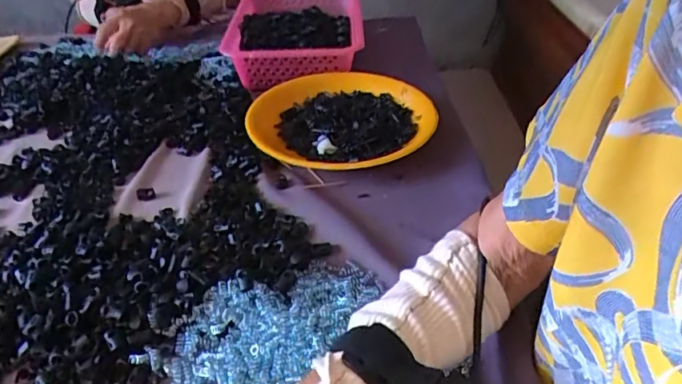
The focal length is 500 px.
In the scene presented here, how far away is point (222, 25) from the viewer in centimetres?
106.6

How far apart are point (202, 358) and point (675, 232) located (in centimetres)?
34.3

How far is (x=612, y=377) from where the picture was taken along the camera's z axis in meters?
0.279

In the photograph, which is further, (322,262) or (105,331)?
(322,262)

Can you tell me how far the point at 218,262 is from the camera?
0.462 meters

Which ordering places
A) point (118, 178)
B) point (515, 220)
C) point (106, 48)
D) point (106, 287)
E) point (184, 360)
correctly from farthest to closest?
point (106, 48) → point (118, 178) → point (106, 287) → point (184, 360) → point (515, 220)

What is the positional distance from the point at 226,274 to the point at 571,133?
312 millimetres

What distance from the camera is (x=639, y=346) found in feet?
0.824

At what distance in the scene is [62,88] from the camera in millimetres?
767

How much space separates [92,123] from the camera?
705mm

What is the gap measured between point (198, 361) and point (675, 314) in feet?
1.098

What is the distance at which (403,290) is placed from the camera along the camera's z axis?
13.40 inches

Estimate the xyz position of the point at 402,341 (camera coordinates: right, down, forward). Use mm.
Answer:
(38, 93, 312)

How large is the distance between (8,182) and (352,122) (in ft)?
1.420

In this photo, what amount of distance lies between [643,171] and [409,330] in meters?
0.162

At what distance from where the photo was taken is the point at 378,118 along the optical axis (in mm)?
679

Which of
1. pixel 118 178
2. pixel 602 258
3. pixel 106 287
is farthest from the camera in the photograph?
pixel 118 178

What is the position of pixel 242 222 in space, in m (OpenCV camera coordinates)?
(-0.106, 0.032, 0.534)

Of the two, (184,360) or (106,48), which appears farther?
(106,48)

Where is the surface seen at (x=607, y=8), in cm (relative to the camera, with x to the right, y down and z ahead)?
(71.8, -49.6, 134.6)

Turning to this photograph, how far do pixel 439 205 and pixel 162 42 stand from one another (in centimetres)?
66.0

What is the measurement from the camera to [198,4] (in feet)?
2.980

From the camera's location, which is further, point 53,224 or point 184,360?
point 53,224
